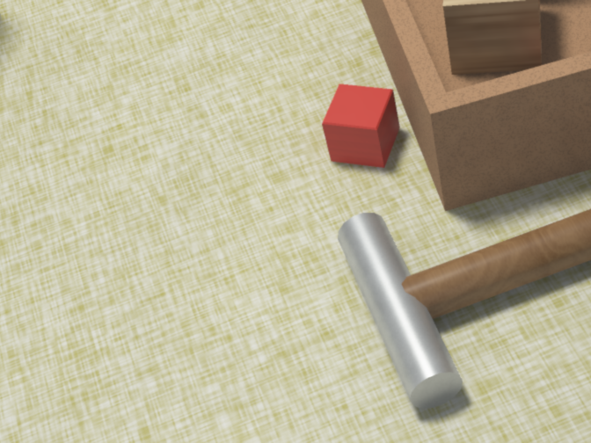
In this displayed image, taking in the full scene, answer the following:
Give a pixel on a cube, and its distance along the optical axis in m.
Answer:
(361, 125), 0.695 m

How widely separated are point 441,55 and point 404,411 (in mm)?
249

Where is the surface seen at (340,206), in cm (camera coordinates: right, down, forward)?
(2.5, -0.9, 70.3)

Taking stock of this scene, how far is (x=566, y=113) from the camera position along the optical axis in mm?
651

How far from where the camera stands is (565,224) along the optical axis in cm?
63.3

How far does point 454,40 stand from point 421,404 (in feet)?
0.765

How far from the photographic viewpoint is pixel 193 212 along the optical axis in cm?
72.1

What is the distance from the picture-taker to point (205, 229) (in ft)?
2.332

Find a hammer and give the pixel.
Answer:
(502, 269)

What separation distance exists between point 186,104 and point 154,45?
0.065 m

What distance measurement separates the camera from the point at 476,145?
65.4 centimetres

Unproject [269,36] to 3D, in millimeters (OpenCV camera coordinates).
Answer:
(-17, -118, 809)

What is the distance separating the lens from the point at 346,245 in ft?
2.156

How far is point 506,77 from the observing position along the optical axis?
638 millimetres

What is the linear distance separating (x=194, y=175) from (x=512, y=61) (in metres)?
0.198

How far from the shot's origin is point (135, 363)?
2.163 feet
